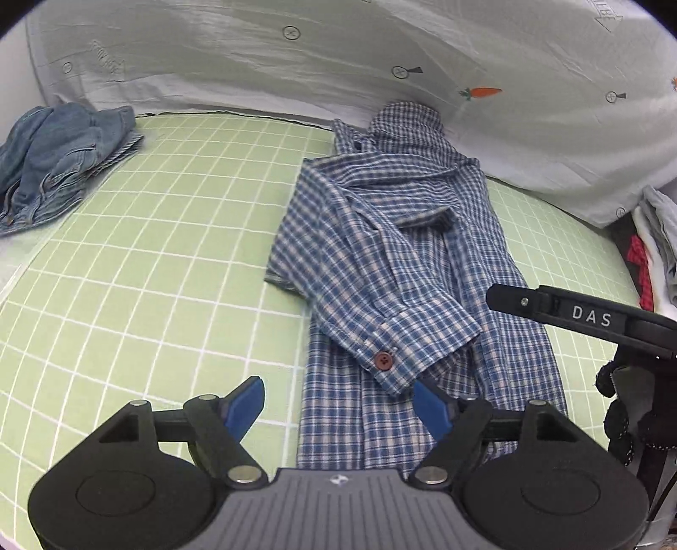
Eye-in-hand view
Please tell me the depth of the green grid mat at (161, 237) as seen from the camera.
about 29.4 cm

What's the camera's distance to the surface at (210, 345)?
about 24.3 cm

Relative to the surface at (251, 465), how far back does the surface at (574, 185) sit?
about 42.0 cm

